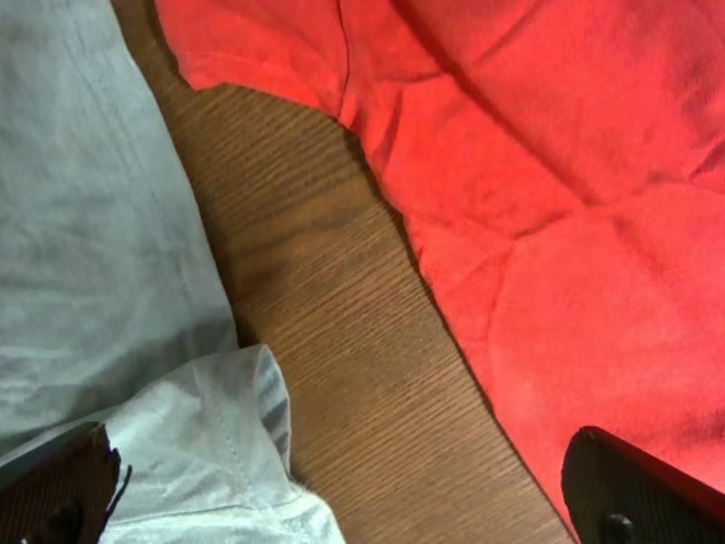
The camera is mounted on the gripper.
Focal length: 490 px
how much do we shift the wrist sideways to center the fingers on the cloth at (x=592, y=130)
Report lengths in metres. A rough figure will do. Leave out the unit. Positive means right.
0.09

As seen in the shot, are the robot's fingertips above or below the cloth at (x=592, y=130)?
below

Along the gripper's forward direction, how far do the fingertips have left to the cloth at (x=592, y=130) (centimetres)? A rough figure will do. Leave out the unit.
11

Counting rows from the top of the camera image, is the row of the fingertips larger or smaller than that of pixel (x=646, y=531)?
smaller

